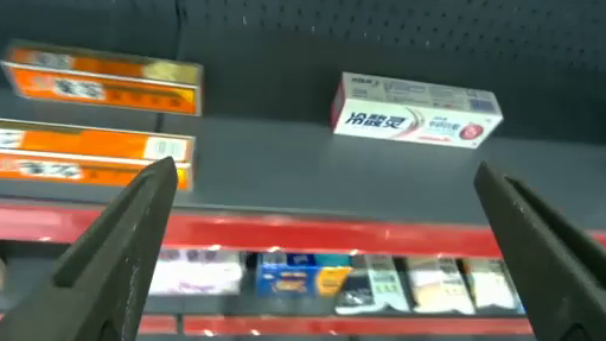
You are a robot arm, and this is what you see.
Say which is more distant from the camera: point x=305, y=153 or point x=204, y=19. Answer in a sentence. Of point x=305, y=153 and point x=204, y=19, the one with the larger depth is point x=204, y=19.
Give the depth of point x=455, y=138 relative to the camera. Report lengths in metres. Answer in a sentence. From the lens, point x=455, y=138 is about 0.480 m away.
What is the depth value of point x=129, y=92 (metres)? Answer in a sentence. The z-distance from the camera to point x=129, y=92 is 0.431 m.
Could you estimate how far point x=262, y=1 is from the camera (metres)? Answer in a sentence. Point x=262, y=1 appears at a camera distance of 0.536 m.
